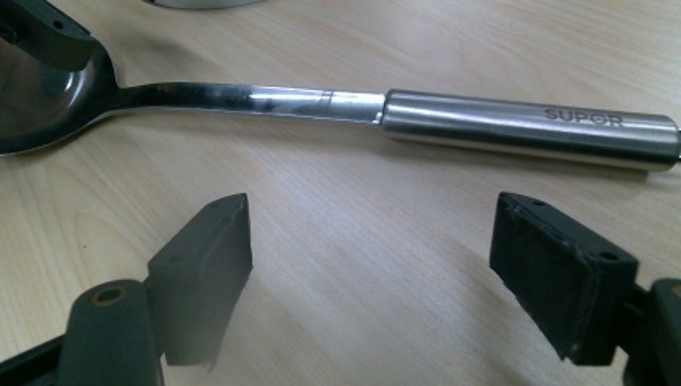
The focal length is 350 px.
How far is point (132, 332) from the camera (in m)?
0.051
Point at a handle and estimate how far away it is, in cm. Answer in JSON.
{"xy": [625, 140], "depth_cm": 11.9}
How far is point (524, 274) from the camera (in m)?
0.082
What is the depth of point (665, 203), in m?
0.119
